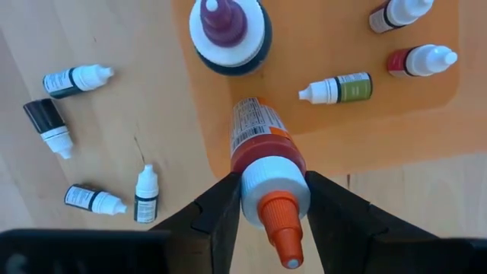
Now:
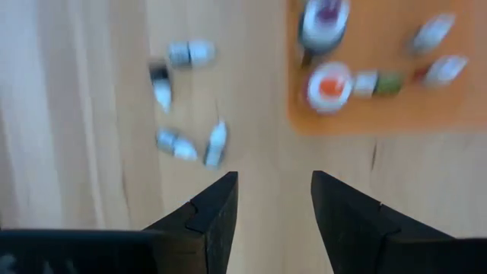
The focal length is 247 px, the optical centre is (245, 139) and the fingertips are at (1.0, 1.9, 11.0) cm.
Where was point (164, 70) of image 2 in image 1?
[51, 108]
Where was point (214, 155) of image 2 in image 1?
[146, 210]
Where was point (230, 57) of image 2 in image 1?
[135, 72]
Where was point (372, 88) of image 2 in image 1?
[335, 95]
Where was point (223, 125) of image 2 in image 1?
[150, 167]
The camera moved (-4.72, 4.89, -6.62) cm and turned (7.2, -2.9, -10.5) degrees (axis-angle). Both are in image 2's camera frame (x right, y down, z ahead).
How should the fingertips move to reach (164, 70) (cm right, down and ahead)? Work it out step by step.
Match in image 1: (51, 108)
Lens distortion: small
Without the rotation = (51, 108) rotated by (-7.2, 2.9, 10.5) degrees = (79, 108)
Parallax in x = 79 - 164 = -85 px
Pixels from centre = 79 - 245 = -166 px
Depth = (focal length * move right - pixels from centre * move ahead) / parallax = (247 * (-4.72) - (-166) * (-6.62)) / (-85) = (-1165.84 - 1098.92) / (-85) = -2264.76 / (-85) = 26.6 cm
Right of the camera = (x - centre x) * depth / focal length = (164 - 245) * 26.6 / 247 = -8.7 cm
Down from the camera = (y - centre y) * depth / focal length = (70 - 139) * 26.6 / 247 = -7.4 cm
From the fingertips = (right, down, depth) - fingertips = (-8.7, -7.4, 26.6) - (1.0, 1.9, 11.0) = (-9.7, -9.3, 15.6) cm
Between the fingers? no
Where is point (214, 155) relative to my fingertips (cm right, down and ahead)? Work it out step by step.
Match in image 1: (146, 210)
Lens distortion: small
Without the rotation = (146, 210) rotated by (-7.2, 2.9, 10.5) degrees = (142, 224)
Parallax in x = 142 - 214 = -72 px
Pixels from centre = 142 - 245 = -103 px
Depth = (focal length * move right - pixels from centre * move ahead) / parallax = (247 * (-4.72) - (-103) * (-6.62)) / (-72) = (-1165.84 - 681.86) / (-72) = -1847.7 / (-72) = 25.7 cm
Right of the camera = (x - centre x) * depth / focal length = (214 - 245) * 25.7 / 247 = -3.2 cm
Down from the camera = (y - centre y) * depth / focal length = (155 - 139) * 25.7 / 247 = 1.7 cm
From the fingertips = (right, down, depth) - fingertips = (-3.2, 1.7, 25.7) - (1.0, 1.9, 11.0) = (-4.2, -0.2, 14.7) cm
Between the fingers? no
